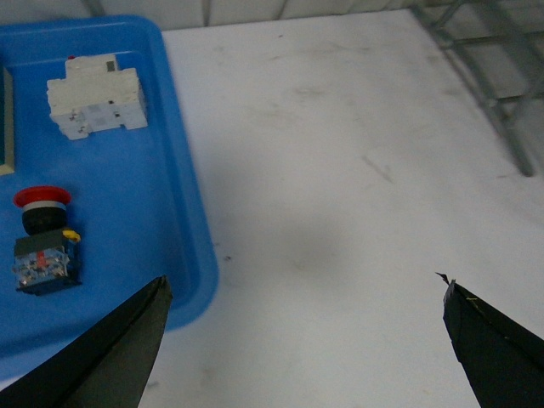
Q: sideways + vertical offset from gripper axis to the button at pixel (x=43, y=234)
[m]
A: left 0.173m and down 0.068m
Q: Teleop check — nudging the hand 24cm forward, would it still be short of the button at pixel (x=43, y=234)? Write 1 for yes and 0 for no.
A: 0
